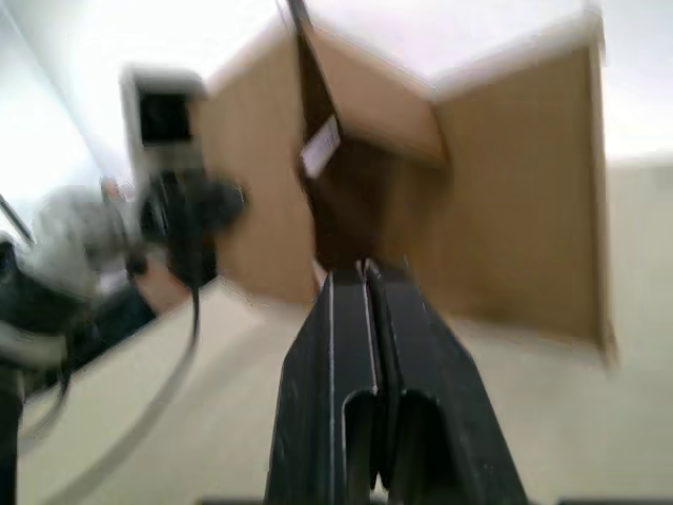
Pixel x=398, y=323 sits 2.7 inches from the camera.
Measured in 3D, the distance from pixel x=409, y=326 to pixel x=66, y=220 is 11.4 inches.
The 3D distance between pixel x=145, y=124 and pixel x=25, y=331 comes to 7.0 inches.
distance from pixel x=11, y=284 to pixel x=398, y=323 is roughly 12.2 inches
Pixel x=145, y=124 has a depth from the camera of 9.2 inches.
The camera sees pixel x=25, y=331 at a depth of 11.3 inches.
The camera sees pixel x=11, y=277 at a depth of 11.0 inches.
